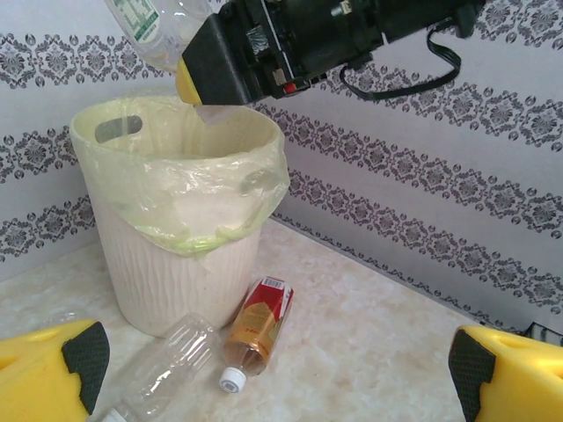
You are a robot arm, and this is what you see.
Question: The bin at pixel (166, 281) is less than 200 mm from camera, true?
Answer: no

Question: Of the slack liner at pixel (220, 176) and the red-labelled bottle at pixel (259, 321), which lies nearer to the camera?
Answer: the slack liner

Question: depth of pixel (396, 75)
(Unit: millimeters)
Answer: about 626 mm

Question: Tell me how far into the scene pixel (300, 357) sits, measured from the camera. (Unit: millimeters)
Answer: about 515 mm

